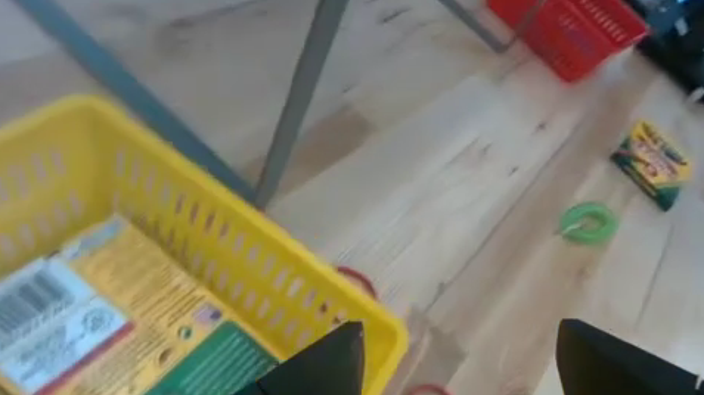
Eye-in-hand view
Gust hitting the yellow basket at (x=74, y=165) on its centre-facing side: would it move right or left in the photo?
left
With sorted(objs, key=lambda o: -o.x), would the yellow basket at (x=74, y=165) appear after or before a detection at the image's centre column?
after
